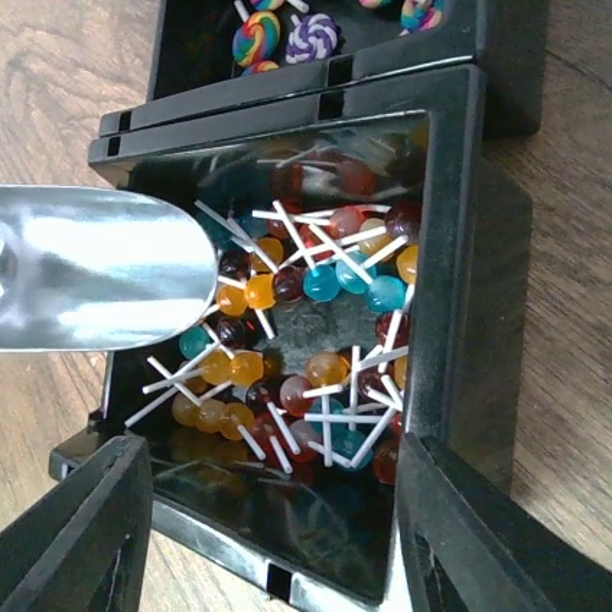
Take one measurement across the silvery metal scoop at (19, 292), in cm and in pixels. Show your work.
Physical size ≈ 5.8 cm
Edges: (19, 186), (19, 350)
Size in pixels = 350 - 186 = 164 px
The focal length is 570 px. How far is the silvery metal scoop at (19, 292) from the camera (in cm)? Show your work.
Distance from the camera = focal length · physical size / size in pixels = 570 · 5.8 / 164 = 20.2 cm
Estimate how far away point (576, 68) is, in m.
0.176
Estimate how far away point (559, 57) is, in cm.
18.0
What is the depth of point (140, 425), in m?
0.237
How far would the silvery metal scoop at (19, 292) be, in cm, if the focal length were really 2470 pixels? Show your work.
Distance from the camera = focal length · physical size / size in pixels = 2470 · 5.8 / 164 = 87.4 cm
